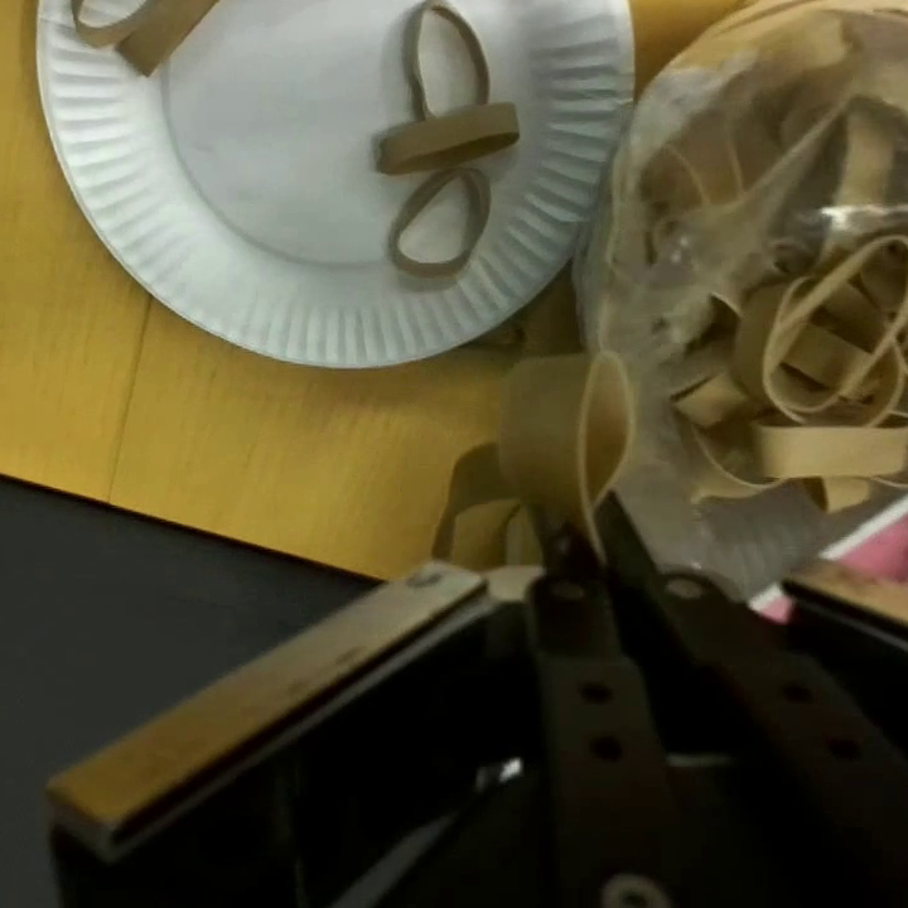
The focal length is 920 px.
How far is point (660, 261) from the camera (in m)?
0.245
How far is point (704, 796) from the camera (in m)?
0.091
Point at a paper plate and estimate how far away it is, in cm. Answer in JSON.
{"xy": [236, 199], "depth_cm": 39.3}
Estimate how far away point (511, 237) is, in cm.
39.2
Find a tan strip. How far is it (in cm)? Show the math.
Pixel: (438, 143)
Edge pixels: (376, 161), (517, 120)
Apparent size = sqrt((517 - 376)^2 + (161 - 120)^2) = 147 px
Real size: about 5.9 cm
Distance from the camera = focal length * real size / apparent size = 920 * 5.9 / 147 = 36.9 cm
